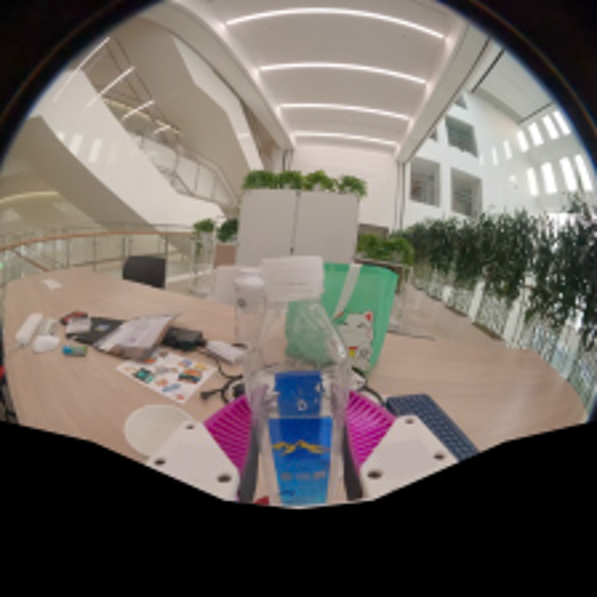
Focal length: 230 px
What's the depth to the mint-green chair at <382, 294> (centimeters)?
51.0 cm
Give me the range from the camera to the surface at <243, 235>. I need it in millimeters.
3024 mm
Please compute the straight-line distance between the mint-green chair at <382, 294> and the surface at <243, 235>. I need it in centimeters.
281.1 cm
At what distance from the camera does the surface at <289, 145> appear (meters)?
6.935 m
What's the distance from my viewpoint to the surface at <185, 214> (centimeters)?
464.4 cm
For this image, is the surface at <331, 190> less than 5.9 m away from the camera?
yes
